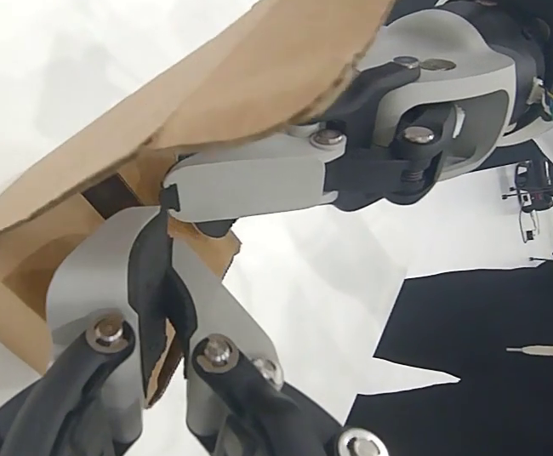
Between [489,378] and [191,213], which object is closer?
[191,213]

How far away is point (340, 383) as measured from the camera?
40.1cm

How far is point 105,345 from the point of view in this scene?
82 millimetres

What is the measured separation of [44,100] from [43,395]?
0.610ft

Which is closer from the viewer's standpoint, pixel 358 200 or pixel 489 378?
pixel 358 200

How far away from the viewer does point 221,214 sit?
13.2 cm

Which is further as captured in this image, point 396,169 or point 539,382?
point 539,382

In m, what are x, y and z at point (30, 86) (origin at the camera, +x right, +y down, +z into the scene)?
(-0.128, -0.077, 0.193)

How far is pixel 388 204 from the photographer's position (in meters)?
0.550

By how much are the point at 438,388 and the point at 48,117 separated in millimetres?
789

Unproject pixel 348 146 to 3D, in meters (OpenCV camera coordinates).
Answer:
(0.022, -0.026, 0.141)

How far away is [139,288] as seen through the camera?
3.94 inches

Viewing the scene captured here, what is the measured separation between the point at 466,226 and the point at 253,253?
3.900 m

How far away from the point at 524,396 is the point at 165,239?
71.4 centimetres

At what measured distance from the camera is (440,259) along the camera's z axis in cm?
321.6

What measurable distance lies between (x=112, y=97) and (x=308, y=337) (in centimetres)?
25.4

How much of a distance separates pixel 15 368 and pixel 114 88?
17.2 cm

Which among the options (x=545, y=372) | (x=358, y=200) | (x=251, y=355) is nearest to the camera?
(x=251, y=355)

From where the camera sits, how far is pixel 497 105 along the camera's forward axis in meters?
0.158

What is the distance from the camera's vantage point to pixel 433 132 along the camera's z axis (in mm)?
137

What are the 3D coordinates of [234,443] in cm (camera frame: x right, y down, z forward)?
(-0.8, 4.3, 8.0)

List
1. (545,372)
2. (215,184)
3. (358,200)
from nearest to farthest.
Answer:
(215,184), (358,200), (545,372)

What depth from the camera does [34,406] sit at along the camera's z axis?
0.064 m
